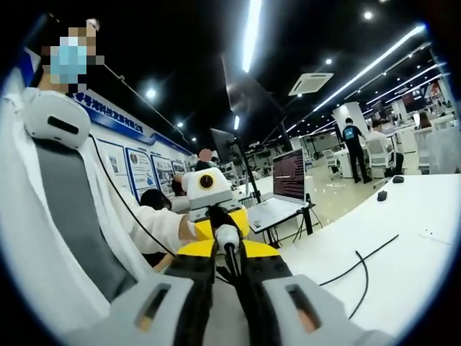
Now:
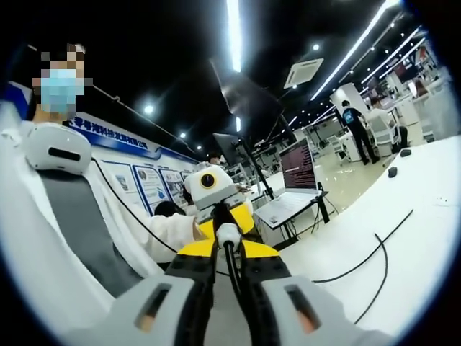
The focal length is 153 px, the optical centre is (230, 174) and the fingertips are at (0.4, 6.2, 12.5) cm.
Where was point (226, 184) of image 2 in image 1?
[224, 188]
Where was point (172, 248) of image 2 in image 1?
[157, 240]
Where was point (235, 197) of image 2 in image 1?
[232, 202]
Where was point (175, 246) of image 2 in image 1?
[160, 239]
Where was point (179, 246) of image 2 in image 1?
[163, 239]
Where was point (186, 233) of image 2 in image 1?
[172, 227]
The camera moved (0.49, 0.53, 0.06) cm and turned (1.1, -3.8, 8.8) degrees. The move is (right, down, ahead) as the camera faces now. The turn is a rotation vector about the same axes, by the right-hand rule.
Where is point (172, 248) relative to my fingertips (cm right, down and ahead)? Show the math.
Same point in image 1: (157, 240)
Lens distortion: too large to triangulate
Depth ≈ 31.9 cm
Right of the camera ≈ -14.0 cm
Down from the camera ≈ 17.7 cm
From the fingertips = (right, down, depth) - fingertips = (-14.0, 17.7, 31.9) - (0.4, 6.2, 12.5) = (-14.4, 11.5, 19.4) cm
Between the fingers? no
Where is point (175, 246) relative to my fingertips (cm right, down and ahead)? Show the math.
Same point in image 1: (160, 239)
Lens distortion: too large to triangulate
Depth ≈ 32.1 cm
Right of the camera ≈ -13.2 cm
Down from the camera ≈ 17.3 cm
From the fingertips = (right, down, depth) - fingertips = (-13.2, 17.3, 32.1) - (0.4, 6.2, 12.5) = (-13.6, 11.1, 19.6) cm
Between the fingers? no
